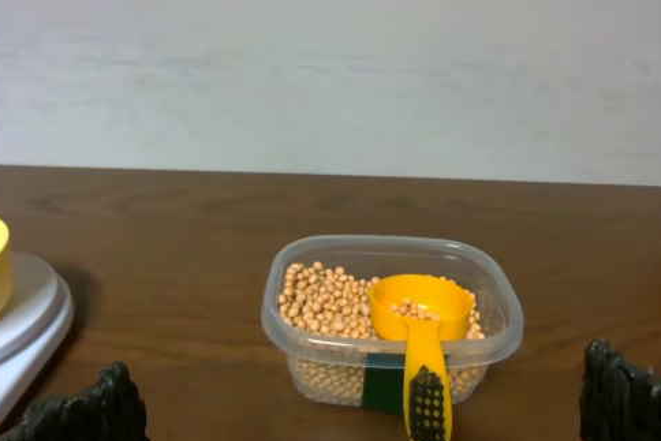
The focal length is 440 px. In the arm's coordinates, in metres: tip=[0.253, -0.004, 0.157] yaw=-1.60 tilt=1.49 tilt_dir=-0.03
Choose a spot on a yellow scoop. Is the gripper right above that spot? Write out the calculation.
Yellow scoop: at (439, 298)
Going straight down, the gripper lands: below the image
Error right in the image ~ 0.069 m
Error up in the image ~ 0.188 m
Image right, in the arm's axes = (cos(yaw), sin(yaw)) = (cos(-1.60), sin(-1.60)) = (-0.029, -1.000)
Image up, in the arm's axes = (-sin(yaw), cos(yaw)) = (1.000, -0.029)
Move = error right * image right + error up * image up = 0.069 * (-0.029, -1.000) + 0.188 * (1.000, -0.029) = (0.186, -0.074) m
Target = tip + move = (0.253, -0.004) + (0.186, -0.074) = (0.439, -0.078) m
Length of the move = sqrt(0.186**2 + (-0.074)**2) = 0.200 m
Lined up (within 0.02 m)? 0.200 >= 0.02, so no
